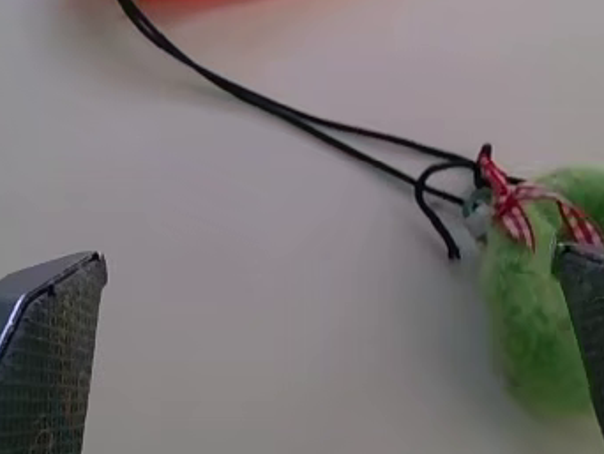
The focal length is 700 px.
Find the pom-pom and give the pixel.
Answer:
(550,285)

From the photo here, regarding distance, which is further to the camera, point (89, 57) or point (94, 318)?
point (89, 57)

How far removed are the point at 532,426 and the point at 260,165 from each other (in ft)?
0.349

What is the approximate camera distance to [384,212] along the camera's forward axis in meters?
0.199

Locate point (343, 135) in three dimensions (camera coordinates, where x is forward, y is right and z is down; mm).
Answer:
(224, 13, -29)

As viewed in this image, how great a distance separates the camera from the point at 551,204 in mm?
172

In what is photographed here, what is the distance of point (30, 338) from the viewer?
0.236 ft

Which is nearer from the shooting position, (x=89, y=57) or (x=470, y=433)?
(x=470, y=433)

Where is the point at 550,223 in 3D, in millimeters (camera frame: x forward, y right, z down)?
(168, 58, -1)

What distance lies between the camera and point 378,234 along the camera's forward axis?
19.3 centimetres

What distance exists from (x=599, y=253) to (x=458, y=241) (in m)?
0.097

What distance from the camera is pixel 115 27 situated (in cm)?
26.1

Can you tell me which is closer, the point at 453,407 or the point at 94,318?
the point at 94,318

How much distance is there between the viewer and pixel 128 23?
264 millimetres

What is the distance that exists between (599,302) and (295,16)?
0.687 feet

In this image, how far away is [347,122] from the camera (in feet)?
0.752

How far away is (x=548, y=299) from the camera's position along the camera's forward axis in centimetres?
15.2

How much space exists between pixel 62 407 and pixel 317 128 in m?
0.157
